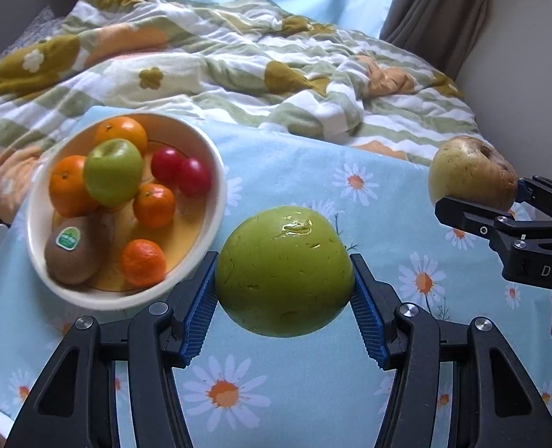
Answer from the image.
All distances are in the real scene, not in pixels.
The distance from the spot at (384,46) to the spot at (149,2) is 96.8 centimetres.
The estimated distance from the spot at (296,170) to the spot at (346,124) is 34.0 centimetres.
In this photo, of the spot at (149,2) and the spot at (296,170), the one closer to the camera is the spot at (296,170).
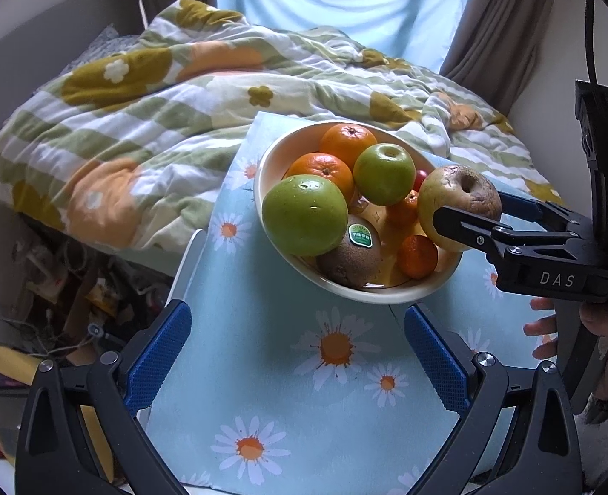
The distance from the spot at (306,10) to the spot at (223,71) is 84.8 centimetres.
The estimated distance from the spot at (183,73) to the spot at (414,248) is 73.0 centimetres.
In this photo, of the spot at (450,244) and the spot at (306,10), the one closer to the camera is the spot at (450,244).
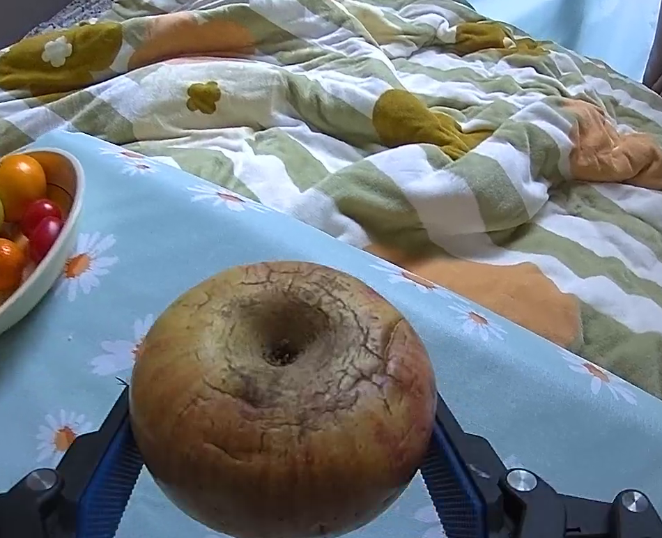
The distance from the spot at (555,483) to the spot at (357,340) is 16.5 centimetres.
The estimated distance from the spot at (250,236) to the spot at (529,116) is 51.0 centimetres.
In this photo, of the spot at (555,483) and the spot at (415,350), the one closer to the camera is the spot at (415,350).
